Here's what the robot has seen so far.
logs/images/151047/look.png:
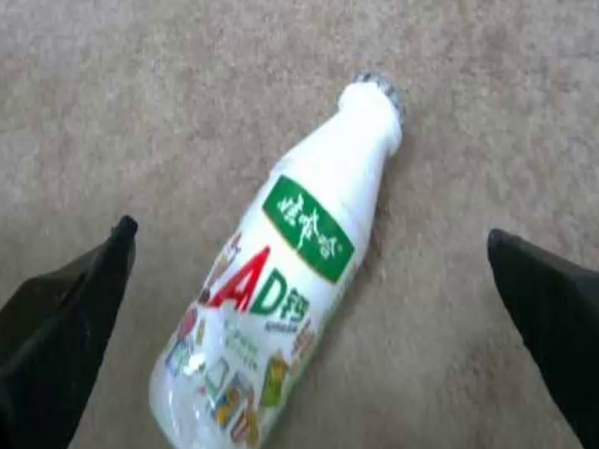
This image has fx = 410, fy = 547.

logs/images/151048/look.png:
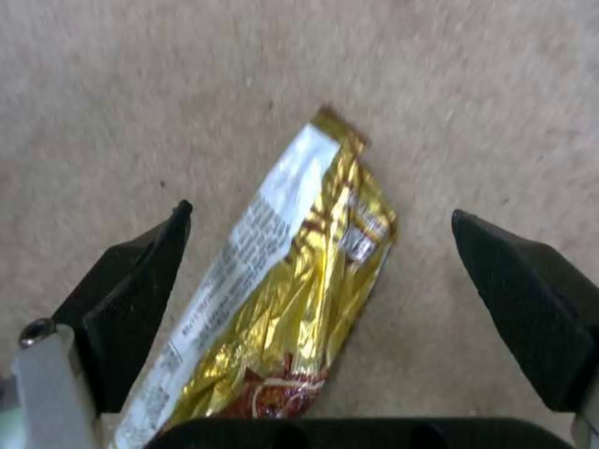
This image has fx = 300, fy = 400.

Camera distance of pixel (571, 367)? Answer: 7.2 centimeters
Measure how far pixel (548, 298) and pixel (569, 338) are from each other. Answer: 0.8 centimeters
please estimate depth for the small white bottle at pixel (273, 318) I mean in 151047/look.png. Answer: 15.9 centimeters
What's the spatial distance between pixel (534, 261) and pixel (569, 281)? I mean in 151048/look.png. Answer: 0.8 centimeters
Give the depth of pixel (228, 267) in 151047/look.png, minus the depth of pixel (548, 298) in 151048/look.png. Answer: 8.7 centimeters
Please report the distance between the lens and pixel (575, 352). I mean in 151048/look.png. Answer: 7.1 centimeters
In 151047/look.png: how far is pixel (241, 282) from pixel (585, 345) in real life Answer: 11.0 centimeters
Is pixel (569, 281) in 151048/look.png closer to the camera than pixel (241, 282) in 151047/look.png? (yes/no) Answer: Yes
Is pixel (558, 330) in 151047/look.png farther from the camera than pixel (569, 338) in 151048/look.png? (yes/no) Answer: Yes
